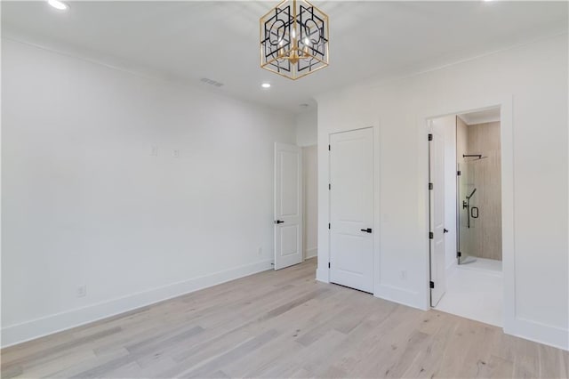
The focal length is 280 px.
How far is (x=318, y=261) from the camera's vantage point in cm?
455

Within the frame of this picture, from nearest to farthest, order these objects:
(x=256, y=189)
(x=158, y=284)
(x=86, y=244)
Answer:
(x=86, y=244)
(x=158, y=284)
(x=256, y=189)

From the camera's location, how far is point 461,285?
4.30m

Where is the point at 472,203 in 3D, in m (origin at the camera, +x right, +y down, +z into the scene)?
(3.97, 0.29, 5.86)

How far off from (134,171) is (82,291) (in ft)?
4.81

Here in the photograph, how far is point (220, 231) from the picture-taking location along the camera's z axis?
4.42 meters

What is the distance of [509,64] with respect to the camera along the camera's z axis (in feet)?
9.41

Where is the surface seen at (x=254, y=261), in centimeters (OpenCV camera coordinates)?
(-53, 127, 491)

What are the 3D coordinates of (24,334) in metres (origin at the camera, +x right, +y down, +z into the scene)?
(-2.55, 1.42, 2.72)

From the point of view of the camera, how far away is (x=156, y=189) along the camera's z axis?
369 centimetres

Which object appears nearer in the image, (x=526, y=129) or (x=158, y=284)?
(x=526, y=129)

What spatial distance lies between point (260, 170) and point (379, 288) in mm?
2726

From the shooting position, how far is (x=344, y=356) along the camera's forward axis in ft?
8.11

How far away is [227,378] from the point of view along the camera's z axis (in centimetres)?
219

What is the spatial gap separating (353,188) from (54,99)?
3765 millimetres

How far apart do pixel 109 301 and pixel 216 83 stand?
3137 mm

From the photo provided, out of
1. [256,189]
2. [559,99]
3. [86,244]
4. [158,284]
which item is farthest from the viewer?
[256,189]

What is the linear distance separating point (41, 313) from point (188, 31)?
3216 millimetres

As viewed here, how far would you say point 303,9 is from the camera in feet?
7.74

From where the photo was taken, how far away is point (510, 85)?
286cm

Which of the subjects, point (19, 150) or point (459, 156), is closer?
point (19, 150)

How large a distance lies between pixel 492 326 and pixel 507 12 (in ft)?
10.0

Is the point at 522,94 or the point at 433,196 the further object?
the point at 433,196
